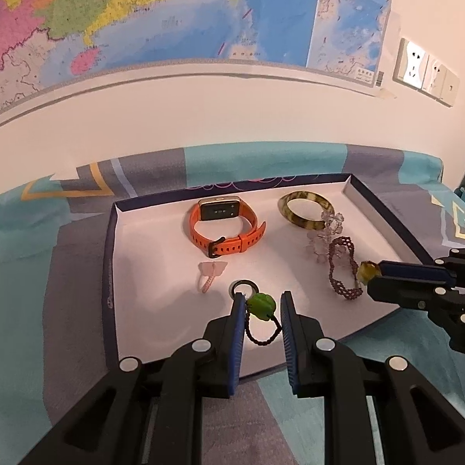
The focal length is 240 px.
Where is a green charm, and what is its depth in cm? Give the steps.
Pixel: (260, 304)
Opposite edges: (255, 315), (268, 295)
Span in pixels = sqrt((268 - 255)^2 + (315 - 295)^2) = 24 px
Physical span ≈ 1.4 cm
Depth = focal length * physical span / span in pixels = 240 * 1.4 / 24 = 14.0 cm
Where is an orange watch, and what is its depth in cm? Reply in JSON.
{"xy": [221, 207], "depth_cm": 23.8}
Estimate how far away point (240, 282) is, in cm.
19.6
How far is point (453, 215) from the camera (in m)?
0.346
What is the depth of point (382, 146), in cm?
40.3
